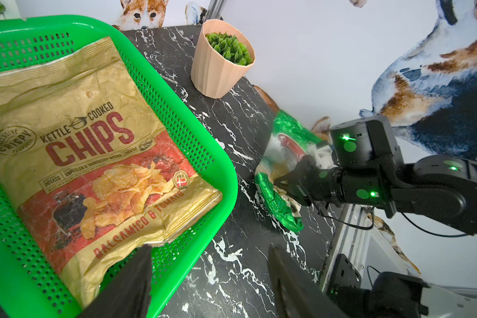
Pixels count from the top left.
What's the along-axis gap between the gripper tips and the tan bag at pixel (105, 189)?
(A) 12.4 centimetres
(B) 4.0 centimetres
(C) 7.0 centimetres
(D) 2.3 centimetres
(A) 12.4 centimetres
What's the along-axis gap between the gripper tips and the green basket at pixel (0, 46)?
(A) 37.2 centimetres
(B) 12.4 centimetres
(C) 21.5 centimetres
(C) 21.5 centimetres
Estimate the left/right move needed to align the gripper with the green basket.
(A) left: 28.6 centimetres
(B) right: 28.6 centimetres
(A) left: 28.6 centimetres
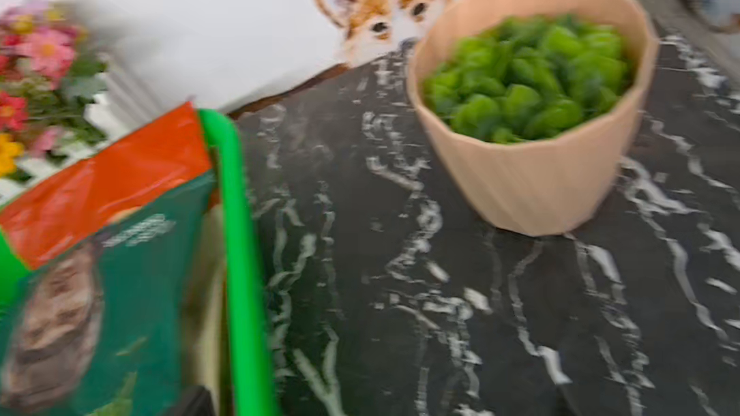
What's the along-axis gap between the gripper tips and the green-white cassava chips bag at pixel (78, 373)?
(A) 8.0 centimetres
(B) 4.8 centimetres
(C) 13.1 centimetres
(C) 13.1 centimetres
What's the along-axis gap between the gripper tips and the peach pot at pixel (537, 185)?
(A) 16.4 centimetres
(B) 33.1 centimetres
(A) 16.4 centimetres
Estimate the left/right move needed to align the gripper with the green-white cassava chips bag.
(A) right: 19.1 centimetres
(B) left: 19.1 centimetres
(B) left: 19.1 centimetres
